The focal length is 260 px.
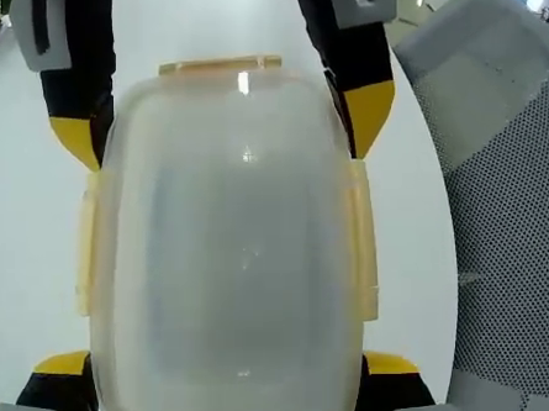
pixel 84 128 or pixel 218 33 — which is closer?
pixel 84 128

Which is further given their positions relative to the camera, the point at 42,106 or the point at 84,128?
the point at 42,106

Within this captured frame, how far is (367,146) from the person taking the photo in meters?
0.106

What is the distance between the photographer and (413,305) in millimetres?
155

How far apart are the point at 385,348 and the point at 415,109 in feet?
0.658

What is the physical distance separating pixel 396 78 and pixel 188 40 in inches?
8.22

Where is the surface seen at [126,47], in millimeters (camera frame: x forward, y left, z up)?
(217, 153, 182)

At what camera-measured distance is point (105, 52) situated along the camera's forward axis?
2.81 inches

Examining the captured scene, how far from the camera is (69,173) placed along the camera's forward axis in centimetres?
16.9

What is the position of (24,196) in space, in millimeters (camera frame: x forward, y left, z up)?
(160, 231, 17)

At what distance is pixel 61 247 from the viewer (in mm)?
150

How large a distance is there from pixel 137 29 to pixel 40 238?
0.841ft

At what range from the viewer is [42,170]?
169mm

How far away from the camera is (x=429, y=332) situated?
0.489 feet

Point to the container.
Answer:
(225,256)

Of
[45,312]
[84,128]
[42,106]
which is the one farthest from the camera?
[42,106]

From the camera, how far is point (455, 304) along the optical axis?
0.156 meters

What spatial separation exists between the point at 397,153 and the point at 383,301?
112mm
